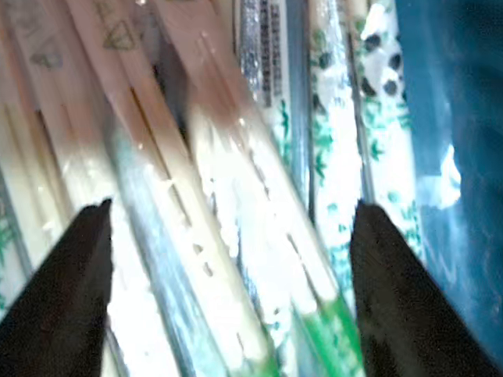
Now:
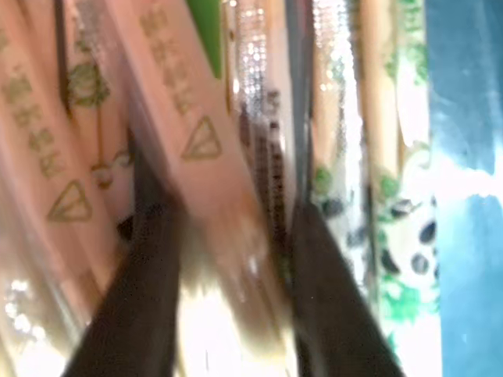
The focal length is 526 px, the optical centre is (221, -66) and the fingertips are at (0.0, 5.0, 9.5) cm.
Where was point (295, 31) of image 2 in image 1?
out of view
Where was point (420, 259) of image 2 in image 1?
[391, 84]
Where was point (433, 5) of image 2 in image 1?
out of view
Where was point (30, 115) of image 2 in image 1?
out of view
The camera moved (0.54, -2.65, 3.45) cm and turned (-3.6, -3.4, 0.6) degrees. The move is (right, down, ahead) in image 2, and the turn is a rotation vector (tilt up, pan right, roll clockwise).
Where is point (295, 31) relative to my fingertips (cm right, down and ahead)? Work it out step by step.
Match in image 1: out of view, so can't triangulate
Estimated depth ≈ 8.8 cm
Right of the camera = (x - centre x) * depth / focal length = (295 - 221) * 8.8 / 526 = 1.2 cm
Down from the camera = (y - centre y) * depth / focal length = (31 - (-66)) * 8.8 / 526 = 1.6 cm
Offset = (right, down, depth) - fingertips = (1.2, 1.6, 8.8) - (0.0, 5.0, 9.5) = (1.2, -3.4, -0.7) cm
Would the fingertips close on that exact spot? no
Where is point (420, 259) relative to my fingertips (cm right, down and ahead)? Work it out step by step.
Match in image 1: (391, 84)
Lens distortion: small
With the camera's turn undone = (391, 84) rotated by (3.6, 3.4, -0.6) degrees = (425, 50)
Parallax in y = 50 - 259 = -209 px
Pixels from centre = 50 - (-66) = 116 px
Depth = (focal length * move down - pixels from centre * move ahead) / parallax = (526 * (-2.65) - 116 * 3.45) / (-209) = (-1393.9 - 400.2) / (-209) = -1794.1 / (-209) = 8.6 cm
Right of the camera ≈ 3.2 cm
Down from the camera ≈ 5.0 cm
Offset = (right, down, depth) - fingertips = (3.2, 5.0, 8.6) - (0.0, 5.0, 9.5) = (3.2, 0.0, -0.9) cm
Would the fingertips close on that exact spot? maybe
